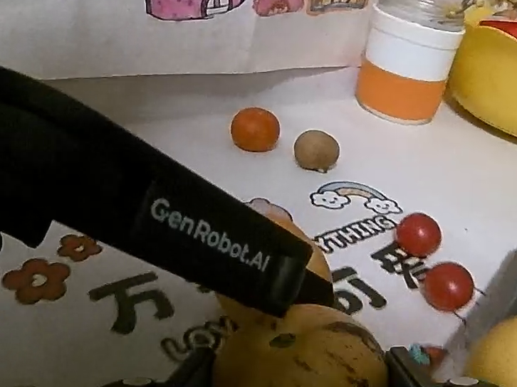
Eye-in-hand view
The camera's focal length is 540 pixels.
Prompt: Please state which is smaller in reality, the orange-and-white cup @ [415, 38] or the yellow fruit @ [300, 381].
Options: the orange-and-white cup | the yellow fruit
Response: the yellow fruit

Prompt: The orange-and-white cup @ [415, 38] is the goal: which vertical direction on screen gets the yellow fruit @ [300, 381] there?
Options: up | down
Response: up

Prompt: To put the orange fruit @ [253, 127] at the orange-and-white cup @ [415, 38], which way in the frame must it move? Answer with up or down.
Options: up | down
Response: up

